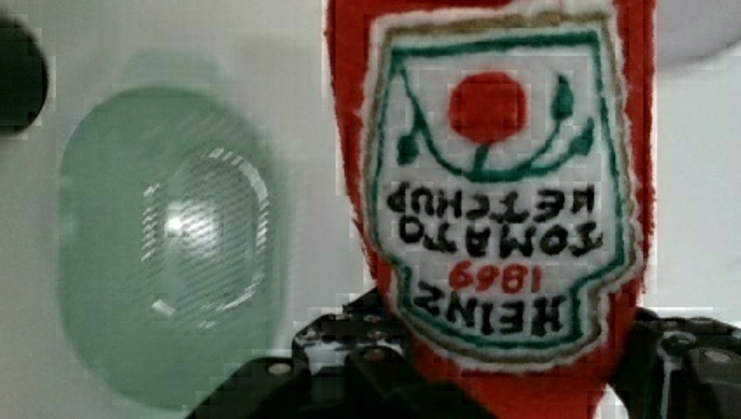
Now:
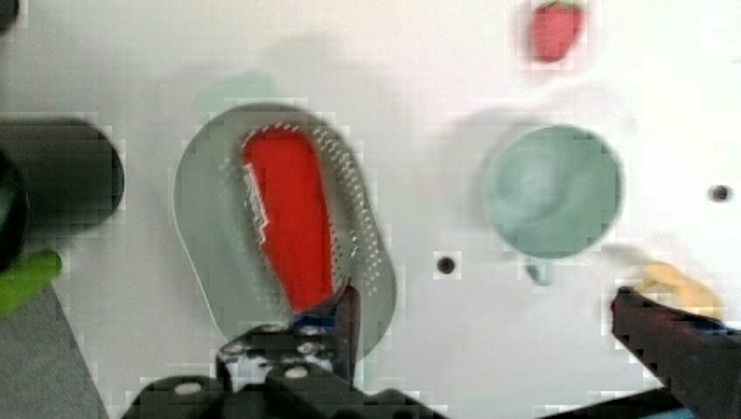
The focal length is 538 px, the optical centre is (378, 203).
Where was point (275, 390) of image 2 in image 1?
on the gripper
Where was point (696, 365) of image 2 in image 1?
on the gripper
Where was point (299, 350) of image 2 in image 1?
on the gripper
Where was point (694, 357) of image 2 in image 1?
on the gripper
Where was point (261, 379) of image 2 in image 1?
on the gripper
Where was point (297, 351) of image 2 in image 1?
on the gripper
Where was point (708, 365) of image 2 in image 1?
on the gripper
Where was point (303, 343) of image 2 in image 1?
on the gripper
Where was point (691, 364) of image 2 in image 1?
on the gripper
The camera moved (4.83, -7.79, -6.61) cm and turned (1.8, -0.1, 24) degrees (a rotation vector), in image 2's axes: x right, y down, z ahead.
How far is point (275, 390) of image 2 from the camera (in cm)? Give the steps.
In image 1: it moves with the camera, so can't triangulate
Depth ≈ 9.9 cm
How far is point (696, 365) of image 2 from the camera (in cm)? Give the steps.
In image 1: it moves with the camera, so can't triangulate
Depth ≈ 12.8 cm
